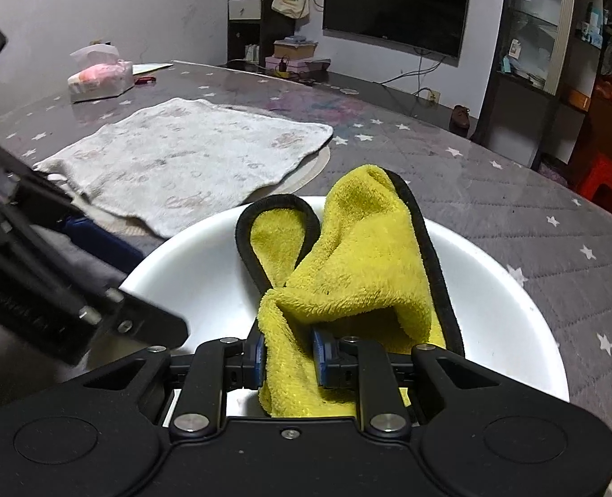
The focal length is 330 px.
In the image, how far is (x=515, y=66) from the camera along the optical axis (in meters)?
1.354

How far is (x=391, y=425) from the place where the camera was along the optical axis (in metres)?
0.058

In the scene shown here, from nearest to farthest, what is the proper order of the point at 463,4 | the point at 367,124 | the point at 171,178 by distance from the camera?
the point at 171,178
the point at 367,124
the point at 463,4

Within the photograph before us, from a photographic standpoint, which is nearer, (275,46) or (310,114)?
(310,114)

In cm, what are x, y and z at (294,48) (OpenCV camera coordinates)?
(-6.9, -148.5, 218.0)

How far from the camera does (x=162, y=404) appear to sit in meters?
0.077

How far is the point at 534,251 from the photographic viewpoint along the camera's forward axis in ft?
0.912

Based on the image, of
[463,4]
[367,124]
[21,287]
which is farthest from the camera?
[463,4]

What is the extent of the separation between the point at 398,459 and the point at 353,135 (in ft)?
1.398

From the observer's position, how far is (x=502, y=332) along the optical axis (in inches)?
6.62

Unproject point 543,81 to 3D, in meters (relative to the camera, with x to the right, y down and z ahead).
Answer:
(1.287, -0.881, 1.299)

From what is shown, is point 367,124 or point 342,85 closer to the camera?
point 367,124

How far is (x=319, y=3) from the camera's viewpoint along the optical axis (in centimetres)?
209.6

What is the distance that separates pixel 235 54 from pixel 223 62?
0.398 ft

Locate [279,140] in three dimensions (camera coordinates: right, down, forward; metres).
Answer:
(-0.033, -0.134, 0.400)

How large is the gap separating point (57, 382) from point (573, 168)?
2.404m

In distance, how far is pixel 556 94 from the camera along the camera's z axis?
1.259 metres

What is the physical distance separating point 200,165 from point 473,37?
2202mm

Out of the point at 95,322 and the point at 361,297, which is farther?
the point at 361,297

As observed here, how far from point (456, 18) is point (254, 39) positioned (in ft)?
5.252

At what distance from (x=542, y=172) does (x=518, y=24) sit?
867 mm

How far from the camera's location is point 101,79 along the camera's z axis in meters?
0.496

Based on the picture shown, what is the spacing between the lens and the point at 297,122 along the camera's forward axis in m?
0.437
